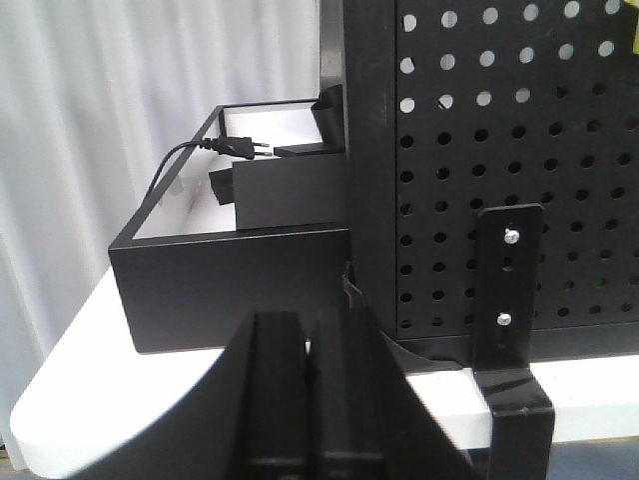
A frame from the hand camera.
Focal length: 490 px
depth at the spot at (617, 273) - 0.243 meters
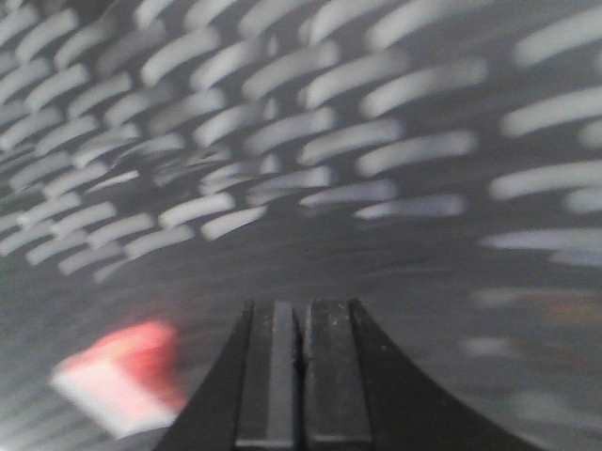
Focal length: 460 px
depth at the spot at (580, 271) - 0.114 meters
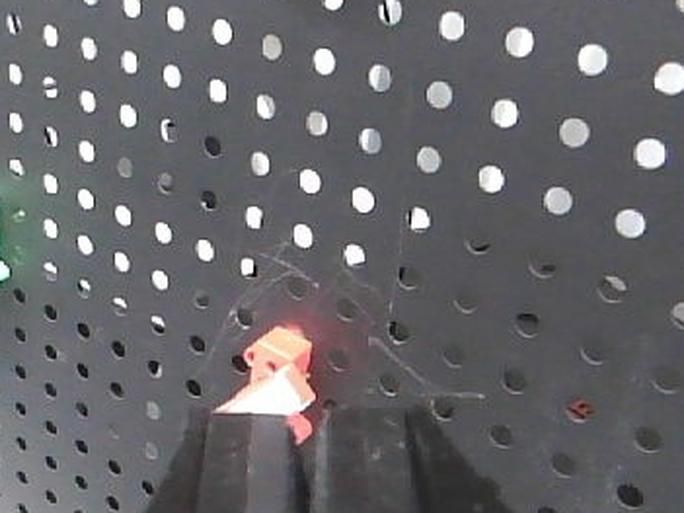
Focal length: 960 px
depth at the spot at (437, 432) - 0.103 meters
